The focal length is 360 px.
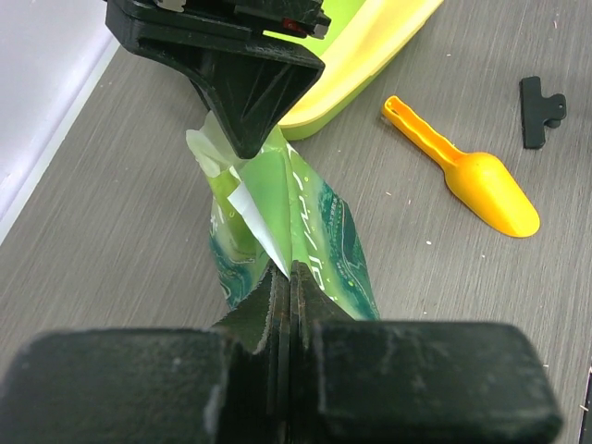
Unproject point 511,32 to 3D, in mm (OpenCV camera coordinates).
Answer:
(296, -264, 496)

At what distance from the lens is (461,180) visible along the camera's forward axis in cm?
41.6

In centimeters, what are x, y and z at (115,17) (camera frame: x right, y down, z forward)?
(-6.4, -7.3, 12.7)

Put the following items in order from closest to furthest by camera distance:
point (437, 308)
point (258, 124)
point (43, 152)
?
point (258, 124)
point (437, 308)
point (43, 152)

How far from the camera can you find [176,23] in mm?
129

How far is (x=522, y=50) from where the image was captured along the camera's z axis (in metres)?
0.487

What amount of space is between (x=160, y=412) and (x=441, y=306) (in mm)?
418

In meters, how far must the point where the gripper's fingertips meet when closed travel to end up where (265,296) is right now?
0.047

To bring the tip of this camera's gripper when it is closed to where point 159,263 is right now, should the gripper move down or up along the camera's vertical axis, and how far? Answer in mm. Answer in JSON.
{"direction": "down", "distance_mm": 30}

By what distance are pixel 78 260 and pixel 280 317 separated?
458 mm

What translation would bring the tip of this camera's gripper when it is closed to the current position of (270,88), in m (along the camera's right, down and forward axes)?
(-0.010, -0.089, 0.041)

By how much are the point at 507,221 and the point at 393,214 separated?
126 mm

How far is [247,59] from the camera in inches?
6.63

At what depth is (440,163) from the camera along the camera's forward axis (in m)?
0.439

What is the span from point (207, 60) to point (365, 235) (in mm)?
314

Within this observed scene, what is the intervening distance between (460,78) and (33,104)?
1.911 ft

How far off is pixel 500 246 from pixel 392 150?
6.73 inches

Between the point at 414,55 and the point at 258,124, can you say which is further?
the point at 414,55

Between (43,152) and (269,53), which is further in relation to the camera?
(43,152)

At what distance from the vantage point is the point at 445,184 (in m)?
0.442

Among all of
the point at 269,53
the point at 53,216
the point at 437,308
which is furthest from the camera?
the point at 53,216

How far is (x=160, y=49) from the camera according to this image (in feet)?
0.445

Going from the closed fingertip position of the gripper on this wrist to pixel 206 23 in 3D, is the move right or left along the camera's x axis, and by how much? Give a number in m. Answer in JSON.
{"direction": "left", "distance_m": 0.030}

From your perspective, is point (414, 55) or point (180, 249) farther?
point (414, 55)

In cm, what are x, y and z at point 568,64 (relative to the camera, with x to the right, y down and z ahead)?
(35.9, -21.1, 47.5)

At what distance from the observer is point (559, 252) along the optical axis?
408mm

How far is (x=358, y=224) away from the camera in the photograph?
1.433ft
